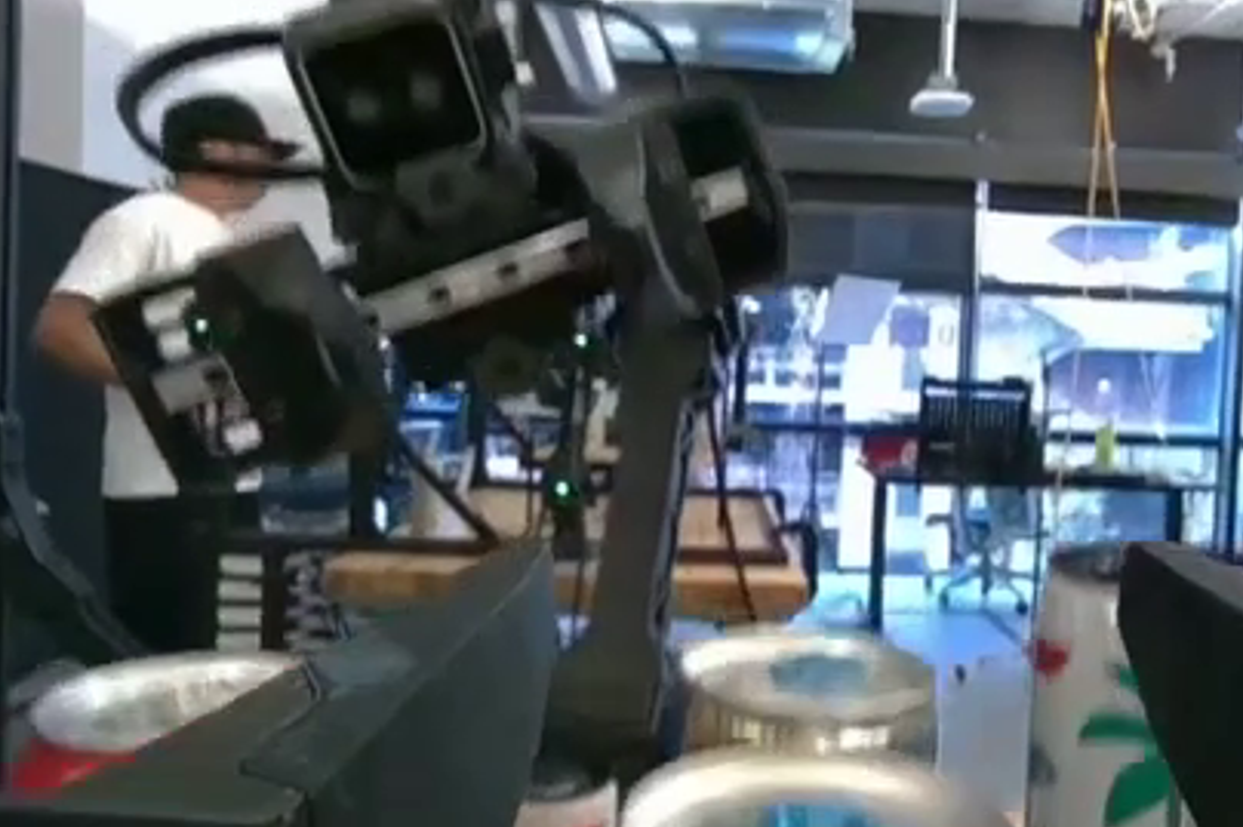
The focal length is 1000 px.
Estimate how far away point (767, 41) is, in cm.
384.5
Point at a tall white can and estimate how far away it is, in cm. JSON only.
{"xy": [1106, 813], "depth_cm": 18.9}
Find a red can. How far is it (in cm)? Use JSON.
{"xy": [121, 705], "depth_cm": 18.8}
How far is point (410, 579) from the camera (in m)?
1.497
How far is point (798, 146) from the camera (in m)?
4.254
